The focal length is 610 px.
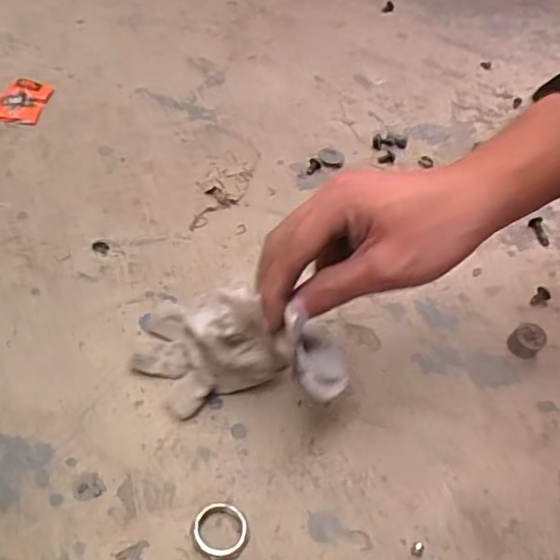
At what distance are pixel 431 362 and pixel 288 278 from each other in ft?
0.55

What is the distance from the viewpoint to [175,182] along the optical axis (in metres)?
0.55

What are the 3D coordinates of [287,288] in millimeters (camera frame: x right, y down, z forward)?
(4, 5, 330)

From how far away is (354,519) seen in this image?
35.8 centimetres

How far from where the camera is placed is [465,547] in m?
0.35

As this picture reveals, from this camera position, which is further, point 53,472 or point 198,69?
point 198,69

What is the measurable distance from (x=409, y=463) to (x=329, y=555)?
3.22 inches

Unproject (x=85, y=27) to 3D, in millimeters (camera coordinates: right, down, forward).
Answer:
(-227, -295, 718)

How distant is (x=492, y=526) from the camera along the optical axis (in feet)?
1.20

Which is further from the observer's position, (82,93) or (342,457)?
(82,93)

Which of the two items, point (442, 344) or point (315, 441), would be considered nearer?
point (315, 441)

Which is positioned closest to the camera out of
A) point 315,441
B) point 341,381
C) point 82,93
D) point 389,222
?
point 389,222

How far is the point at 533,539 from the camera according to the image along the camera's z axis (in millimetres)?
365

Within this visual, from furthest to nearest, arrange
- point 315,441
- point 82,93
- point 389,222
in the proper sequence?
point 82,93, point 315,441, point 389,222

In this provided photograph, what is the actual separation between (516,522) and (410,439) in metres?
0.08

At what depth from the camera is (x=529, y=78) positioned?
0.75 metres

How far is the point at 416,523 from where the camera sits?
0.36 meters

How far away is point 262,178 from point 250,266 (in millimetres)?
116

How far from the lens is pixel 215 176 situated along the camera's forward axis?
554 mm

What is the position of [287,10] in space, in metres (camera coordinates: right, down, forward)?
(0.008, -0.349, 0.815)

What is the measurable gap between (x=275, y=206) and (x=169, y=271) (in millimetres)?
121

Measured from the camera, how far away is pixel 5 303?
435 mm

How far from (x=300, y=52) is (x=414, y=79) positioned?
0.14 meters
